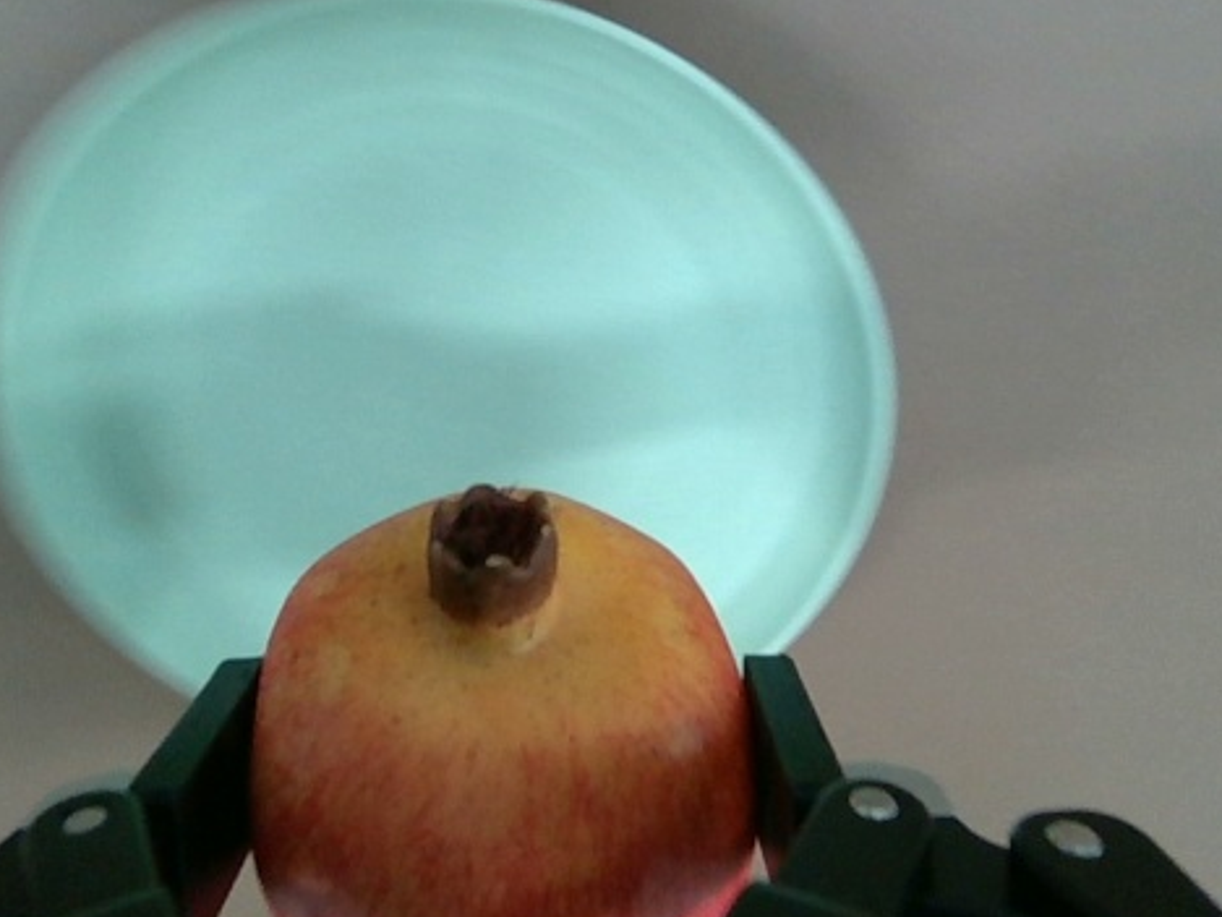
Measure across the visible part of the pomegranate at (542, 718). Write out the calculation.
Physical size ≈ 6.4 cm
Endpoints: (257, 718), (745, 718)
Apparent size = 745 - 257 = 488 px
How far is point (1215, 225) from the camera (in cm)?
25.3
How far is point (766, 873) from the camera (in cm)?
13.4
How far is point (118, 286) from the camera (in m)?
0.254
